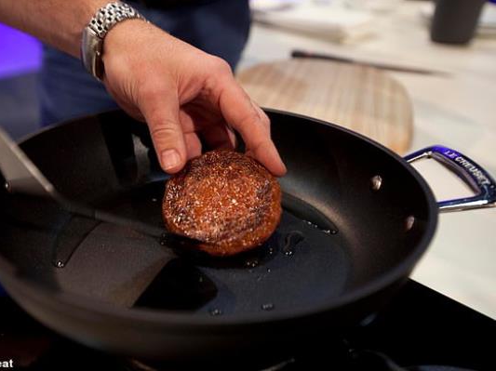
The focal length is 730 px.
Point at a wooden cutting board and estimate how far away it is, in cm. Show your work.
Position in the image: (336, 96)
Endpoints: (241, 72), (410, 118)
Size in pixels = √((410 - 241)² + (118 - 72)²) = 175 px
Actual size ≈ 19.0 cm
Distance = focal length × actual size / size in pixels = 730 × 19.0 / 175 = 79.3 cm
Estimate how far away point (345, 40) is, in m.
1.011
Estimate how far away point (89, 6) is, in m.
0.572
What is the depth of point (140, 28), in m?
0.557
